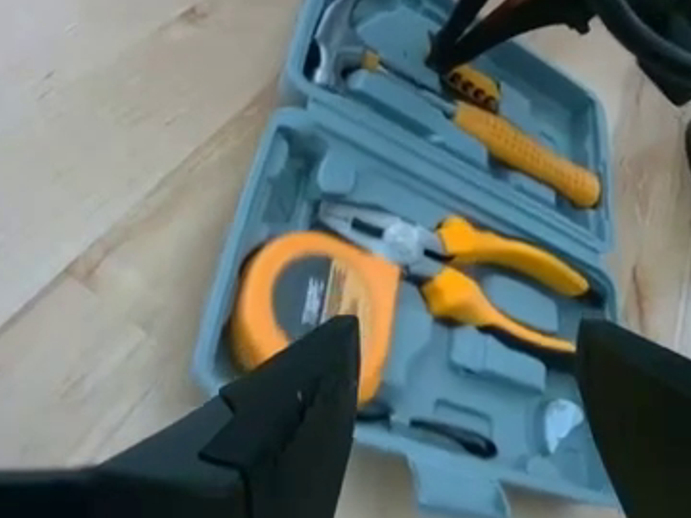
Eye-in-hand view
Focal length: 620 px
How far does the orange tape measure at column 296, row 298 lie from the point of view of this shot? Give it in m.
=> 0.23 metres
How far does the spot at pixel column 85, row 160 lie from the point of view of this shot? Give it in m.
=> 0.23 metres
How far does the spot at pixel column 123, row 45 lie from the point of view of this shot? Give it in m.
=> 0.26 metres
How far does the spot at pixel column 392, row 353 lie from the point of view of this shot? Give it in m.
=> 0.24 metres
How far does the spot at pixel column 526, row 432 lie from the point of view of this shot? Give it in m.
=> 0.26 metres
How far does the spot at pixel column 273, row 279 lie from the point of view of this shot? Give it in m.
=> 0.22 metres
